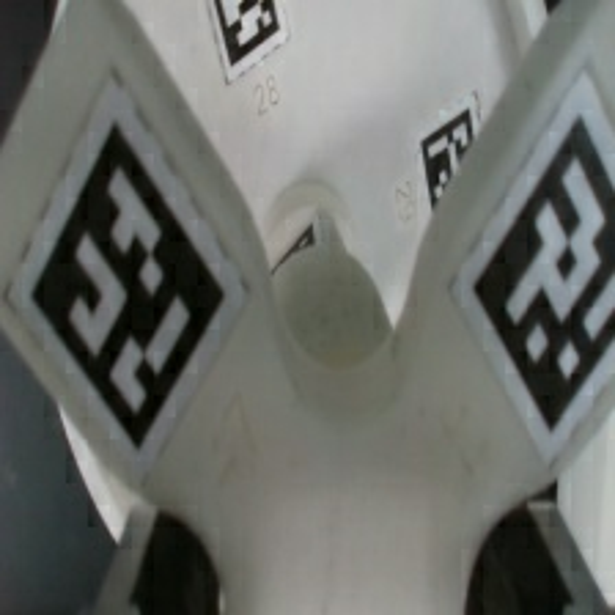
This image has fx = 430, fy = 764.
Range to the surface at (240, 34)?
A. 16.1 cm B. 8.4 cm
A
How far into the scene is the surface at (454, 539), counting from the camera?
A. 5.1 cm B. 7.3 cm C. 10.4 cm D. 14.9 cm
B
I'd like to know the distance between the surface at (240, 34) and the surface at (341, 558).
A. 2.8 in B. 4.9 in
B
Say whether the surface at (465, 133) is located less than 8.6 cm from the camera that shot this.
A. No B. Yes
A
